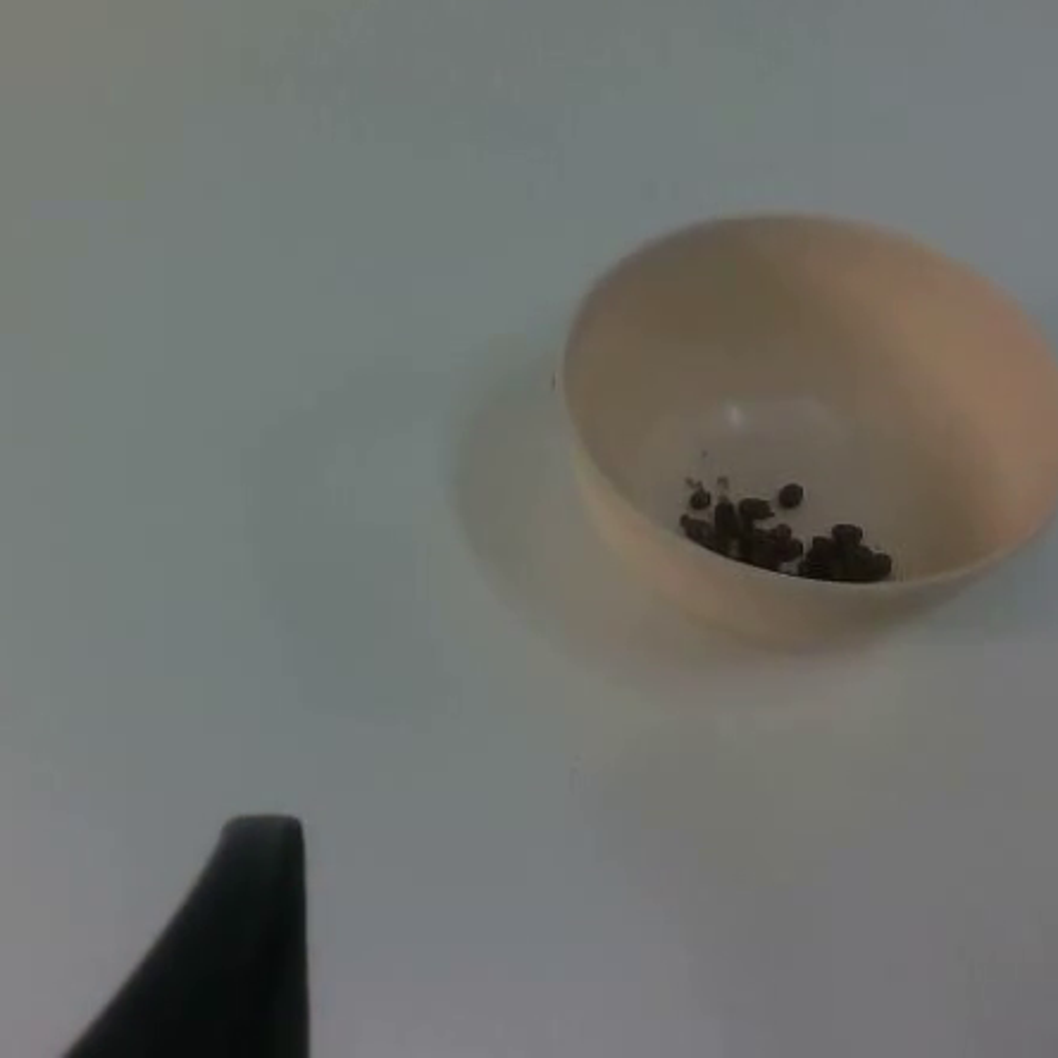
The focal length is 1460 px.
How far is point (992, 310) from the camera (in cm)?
45.2
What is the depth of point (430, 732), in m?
0.441
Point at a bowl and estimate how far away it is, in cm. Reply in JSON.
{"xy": [816, 422], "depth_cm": 50.1}
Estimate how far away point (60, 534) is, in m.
0.486
